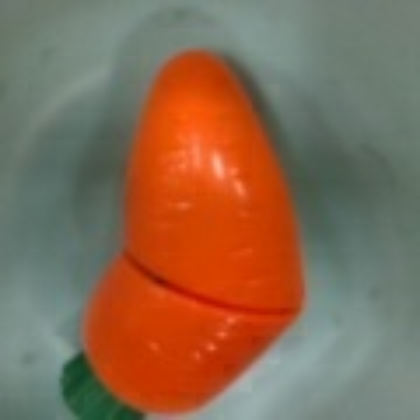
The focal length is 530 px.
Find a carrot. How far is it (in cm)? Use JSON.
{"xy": [204, 274], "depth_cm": 8.9}
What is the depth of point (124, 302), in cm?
9.6
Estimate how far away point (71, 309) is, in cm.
12.6
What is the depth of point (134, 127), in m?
0.11
